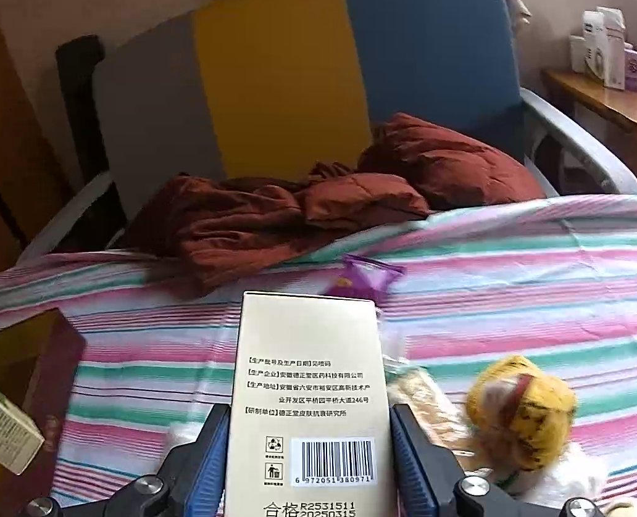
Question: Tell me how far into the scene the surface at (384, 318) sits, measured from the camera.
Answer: around 307 mm

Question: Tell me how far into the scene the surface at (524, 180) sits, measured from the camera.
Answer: around 538 mm

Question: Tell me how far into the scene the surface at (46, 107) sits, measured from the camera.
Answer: around 1170 mm

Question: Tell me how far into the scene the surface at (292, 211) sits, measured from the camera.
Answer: around 398 mm

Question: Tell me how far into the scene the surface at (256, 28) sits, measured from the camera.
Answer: around 790 mm

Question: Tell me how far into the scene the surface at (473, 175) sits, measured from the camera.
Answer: around 514 mm

